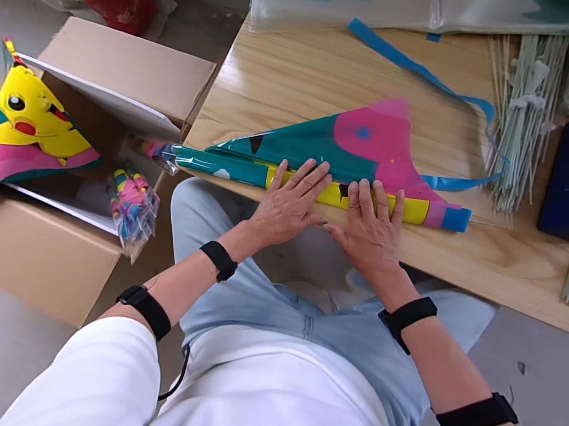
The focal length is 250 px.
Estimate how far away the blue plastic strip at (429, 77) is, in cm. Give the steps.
Edges: (357, 19), (444, 190)
Actual span ≈ 35.8 cm
Apparent span = sqrt((444 - 357)^2 + (190 - 19)^2) = 192 px
Distance = focal length * actual span / apparent span = 250 * 35.8 / 192 = 46.6 cm
